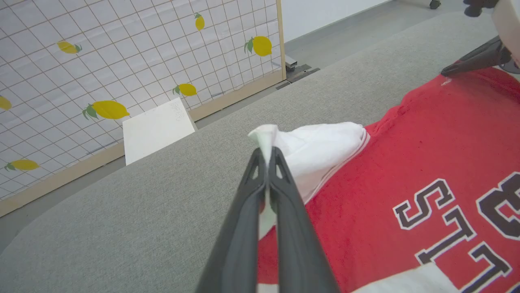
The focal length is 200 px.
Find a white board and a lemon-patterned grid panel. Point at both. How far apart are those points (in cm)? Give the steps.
White board: pixel (156, 130), depth ≈ 64.5 cm
Lemon-patterned grid panel: pixel (121, 61), depth ≈ 58.7 cm
Offset in the image plane ≈ 22.1 cm
Depth offset = 64.5 − 58.7 = 5.8 cm
Total distance = √(offset in the image plane² + depth offset²) = √(22.1² + 5.8²) = 22.8 cm
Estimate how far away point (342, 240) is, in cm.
17.4
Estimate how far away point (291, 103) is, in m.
0.315
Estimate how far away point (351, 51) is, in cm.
100.8
